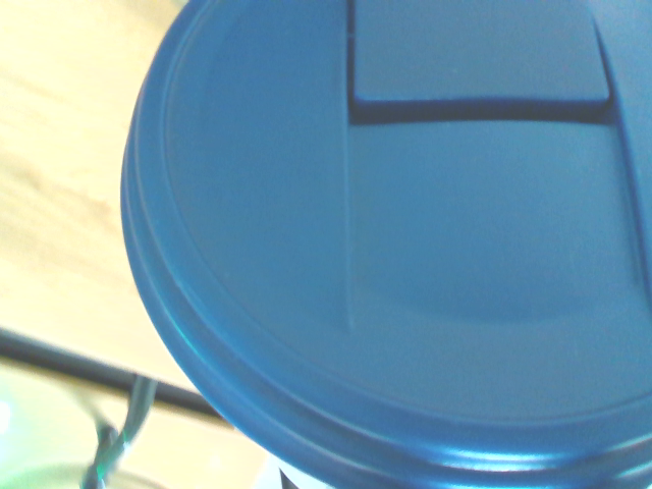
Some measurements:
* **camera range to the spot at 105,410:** 62.5cm
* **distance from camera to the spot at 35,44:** 34.9cm
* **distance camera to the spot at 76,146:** 37.2cm
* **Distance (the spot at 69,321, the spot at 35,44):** 17.3cm
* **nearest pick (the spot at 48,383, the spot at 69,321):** The spot at 69,321
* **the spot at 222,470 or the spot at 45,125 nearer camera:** The spot at 45,125
